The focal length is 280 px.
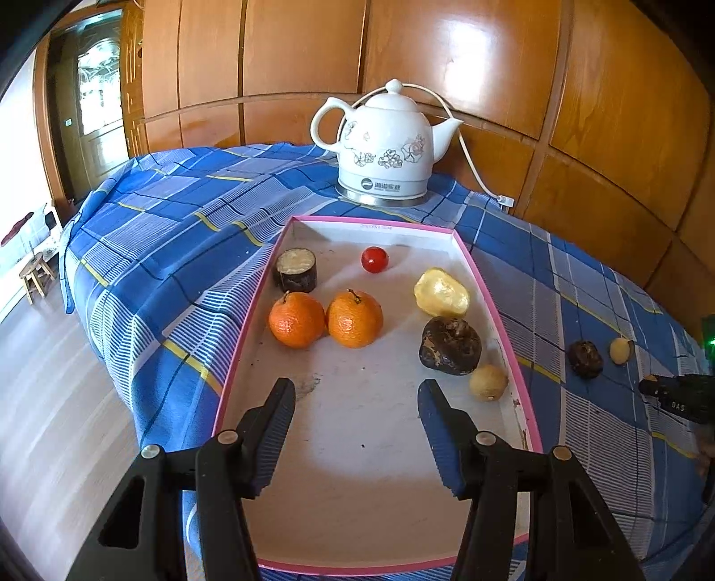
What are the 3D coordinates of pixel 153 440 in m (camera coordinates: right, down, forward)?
(-0.151, 0.096, 0.147)

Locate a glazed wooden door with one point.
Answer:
[96,115]

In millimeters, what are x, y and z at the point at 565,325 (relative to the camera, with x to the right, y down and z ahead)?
(248, 16, 255)

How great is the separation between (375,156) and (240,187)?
21.4 cm

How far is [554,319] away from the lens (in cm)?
25.9

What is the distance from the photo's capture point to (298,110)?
53.9cm

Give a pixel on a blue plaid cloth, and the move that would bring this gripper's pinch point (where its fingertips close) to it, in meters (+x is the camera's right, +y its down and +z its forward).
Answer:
(169, 232), offset (-0.240, -0.137, 0.155)

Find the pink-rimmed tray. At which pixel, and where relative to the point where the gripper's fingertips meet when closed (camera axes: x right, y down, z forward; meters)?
(447, 417), offset (0.032, 0.002, -0.044)

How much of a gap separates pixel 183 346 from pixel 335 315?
12.9 centimetres

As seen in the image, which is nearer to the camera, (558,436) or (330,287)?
(558,436)

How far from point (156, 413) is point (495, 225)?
0.494 metres

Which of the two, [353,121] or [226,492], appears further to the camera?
[353,121]

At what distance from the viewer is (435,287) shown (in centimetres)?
21.6

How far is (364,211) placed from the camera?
369mm

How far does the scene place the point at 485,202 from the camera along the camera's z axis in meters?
0.459

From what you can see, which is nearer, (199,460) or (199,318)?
(199,460)

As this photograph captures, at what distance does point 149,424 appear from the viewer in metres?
0.153

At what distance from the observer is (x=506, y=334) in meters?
0.188

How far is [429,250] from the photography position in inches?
11.99

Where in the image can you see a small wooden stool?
(36, 272)

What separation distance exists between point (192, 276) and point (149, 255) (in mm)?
96
